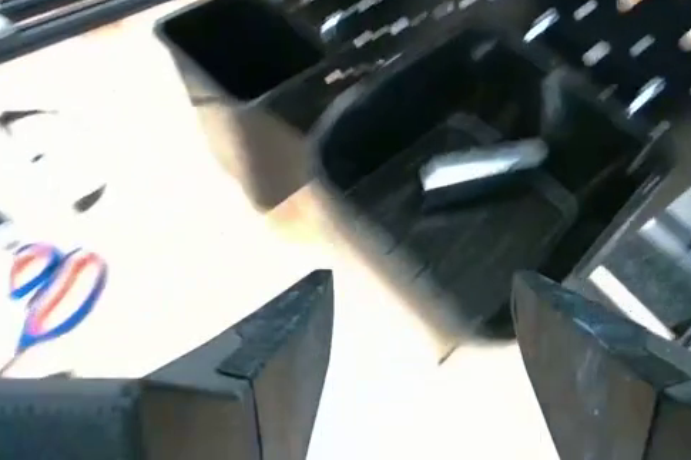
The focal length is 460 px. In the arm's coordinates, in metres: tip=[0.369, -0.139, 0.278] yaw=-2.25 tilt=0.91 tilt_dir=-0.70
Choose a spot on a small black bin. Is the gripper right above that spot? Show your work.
Small black bin: at (482, 90)
Spot straight below the gripper: (383, 424)
Error right in the image: about 0.038 m
Error up in the image: about 0.118 m
Image right, in the arm's axes = (cos(yaw), sin(yaw)) = (cos(-2.25), sin(-2.25)) = (-0.628, -0.778)
Image up, in the arm's axes = (-sin(yaw), cos(yaw)) = (0.778, -0.628)
Move = error right * image right + error up * image up = 0.038 * (-0.628, -0.778) + 0.118 * (0.778, -0.628) = (0.068, -0.104) m
Target = tip + move = (0.369, -0.139) + (0.068, -0.104) = (0.437, -0.243) m
Length of the move = sqrt(0.068^2 + (-0.104)^2) = 0.124 m
Lined up (within 0.02 m)? 0.124 >= 0.02, so no
